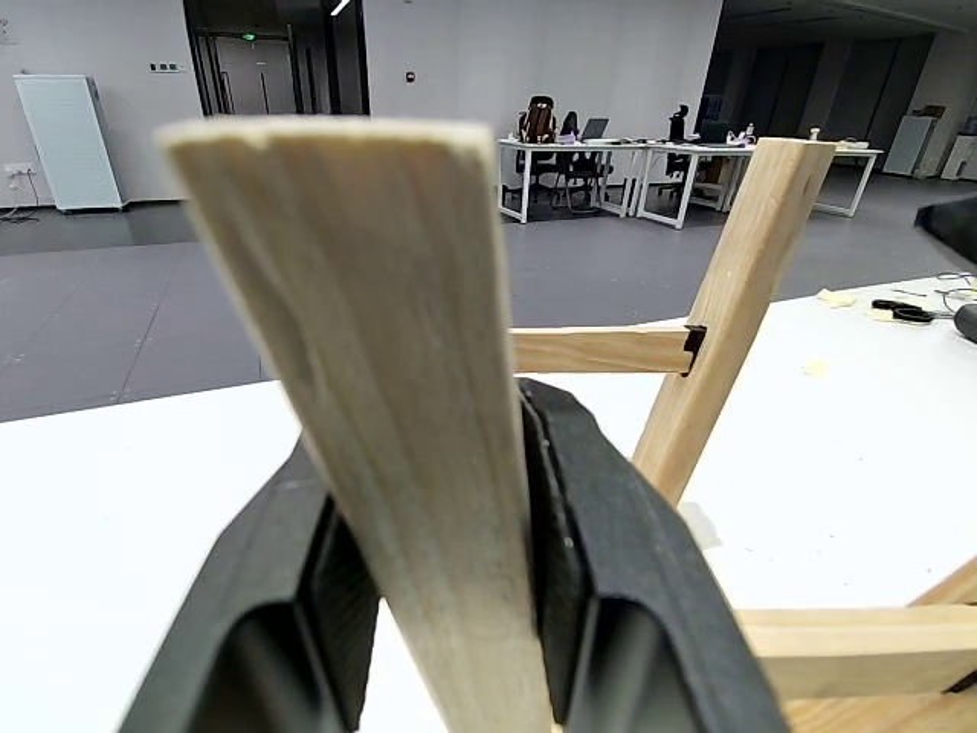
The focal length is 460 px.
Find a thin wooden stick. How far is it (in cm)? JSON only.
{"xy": [785, 174], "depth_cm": 17.1}
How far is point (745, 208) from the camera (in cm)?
18.9
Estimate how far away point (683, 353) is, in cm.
20.9
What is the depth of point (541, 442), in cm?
6.6
